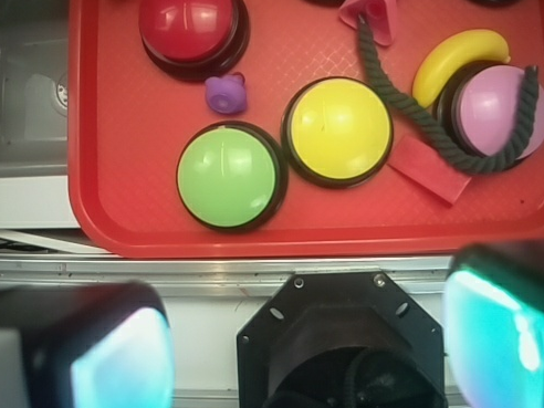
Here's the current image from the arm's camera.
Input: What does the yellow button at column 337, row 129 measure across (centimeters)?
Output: The real-world width of the yellow button at column 337, row 129 is close to 8.2 centimeters.
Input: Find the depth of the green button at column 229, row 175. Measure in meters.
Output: The camera sees the green button at column 229, row 175 at a depth of 0.254 meters.
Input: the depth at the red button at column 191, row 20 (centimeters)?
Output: The distance from the camera to the red button at column 191, row 20 is 25.4 centimeters.
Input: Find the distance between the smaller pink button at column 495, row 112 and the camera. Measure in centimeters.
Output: Measured from the camera, the smaller pink button at column 495, row 112 is 26.0 centimeters away.
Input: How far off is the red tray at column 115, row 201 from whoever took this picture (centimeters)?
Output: Looking through the camera, the red tray at column 115, row 201 is about 28.8 centimeters away.
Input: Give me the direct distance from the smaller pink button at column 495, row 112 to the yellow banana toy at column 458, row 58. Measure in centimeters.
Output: The vector from the smaller pink button at column 495, row 112 to the yellow banana toy at column 458, row 58 has a length of 4.9 centimeters.
